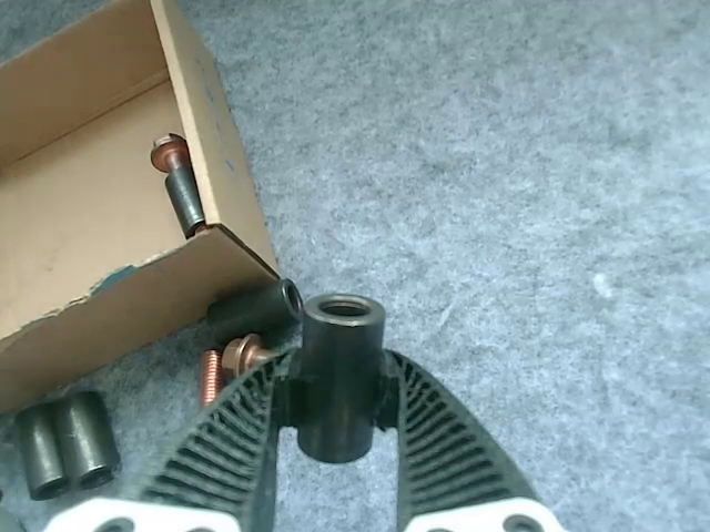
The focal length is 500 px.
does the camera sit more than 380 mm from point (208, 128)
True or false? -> false
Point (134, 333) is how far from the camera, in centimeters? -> 20.3 cm
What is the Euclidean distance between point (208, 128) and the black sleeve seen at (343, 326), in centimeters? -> 13.6 cm
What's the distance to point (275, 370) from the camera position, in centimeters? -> 11.0 cm
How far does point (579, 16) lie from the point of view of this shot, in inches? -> 8.7 in
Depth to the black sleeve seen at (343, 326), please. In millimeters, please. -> 101 mm
